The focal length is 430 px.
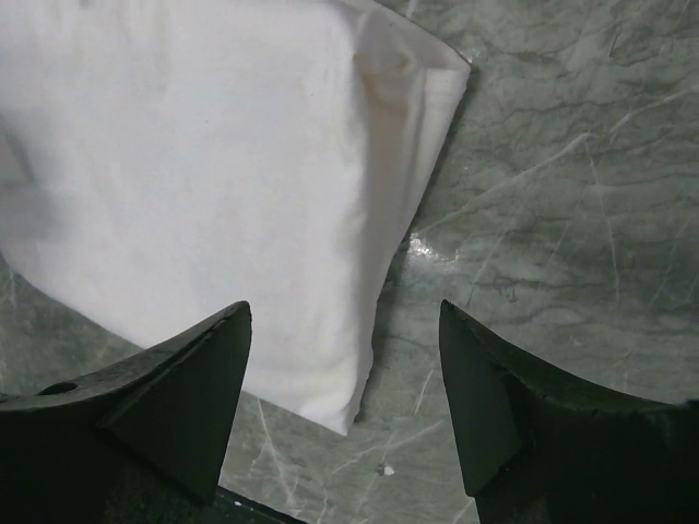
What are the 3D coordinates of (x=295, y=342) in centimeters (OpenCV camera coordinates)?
(-3.2, 4.2, 22.1)

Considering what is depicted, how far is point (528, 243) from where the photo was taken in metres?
0.18

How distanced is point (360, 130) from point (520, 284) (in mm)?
97

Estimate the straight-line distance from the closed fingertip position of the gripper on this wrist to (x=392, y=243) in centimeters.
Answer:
5.9

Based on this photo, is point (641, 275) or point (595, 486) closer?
point (595, 486)

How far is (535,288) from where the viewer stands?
18.7 cm

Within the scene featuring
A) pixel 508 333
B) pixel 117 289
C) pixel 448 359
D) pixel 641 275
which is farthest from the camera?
pixel 117 289

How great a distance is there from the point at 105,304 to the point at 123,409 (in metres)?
0.25

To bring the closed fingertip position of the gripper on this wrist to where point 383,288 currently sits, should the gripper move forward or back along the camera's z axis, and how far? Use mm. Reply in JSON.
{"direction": "forward", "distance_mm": 71}

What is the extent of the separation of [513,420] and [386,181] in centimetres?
11.6

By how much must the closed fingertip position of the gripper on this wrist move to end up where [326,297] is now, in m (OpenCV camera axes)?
(-0.010, -0.001, 0.052)

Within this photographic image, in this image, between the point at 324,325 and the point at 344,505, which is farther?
the point at 344,505

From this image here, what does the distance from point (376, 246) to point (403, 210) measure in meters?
0.02

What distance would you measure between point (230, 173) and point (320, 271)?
0.07 m

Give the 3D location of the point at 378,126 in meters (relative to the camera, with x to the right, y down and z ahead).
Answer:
(0.008, -0.052, 0.166)

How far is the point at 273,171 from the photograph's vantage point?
0.648 feet

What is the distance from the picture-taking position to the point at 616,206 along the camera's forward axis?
16.4 centimetres

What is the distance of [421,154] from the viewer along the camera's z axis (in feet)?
0.59

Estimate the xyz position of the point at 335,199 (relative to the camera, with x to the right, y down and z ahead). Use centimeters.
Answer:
(-0.9, -2.5, 17.6)

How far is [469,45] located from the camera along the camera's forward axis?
169 millimetres

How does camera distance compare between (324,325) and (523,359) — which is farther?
(324,325)

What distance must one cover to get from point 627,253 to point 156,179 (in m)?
0.23

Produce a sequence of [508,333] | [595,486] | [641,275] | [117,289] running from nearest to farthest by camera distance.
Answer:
[595,486] → [641,275] → [508,333] → [117,289]

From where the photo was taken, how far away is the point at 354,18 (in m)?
0.14

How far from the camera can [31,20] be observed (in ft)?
0.77

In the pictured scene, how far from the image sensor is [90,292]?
0.28 meters

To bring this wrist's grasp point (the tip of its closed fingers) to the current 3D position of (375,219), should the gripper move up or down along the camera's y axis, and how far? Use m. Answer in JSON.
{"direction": "up", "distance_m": 0.035}
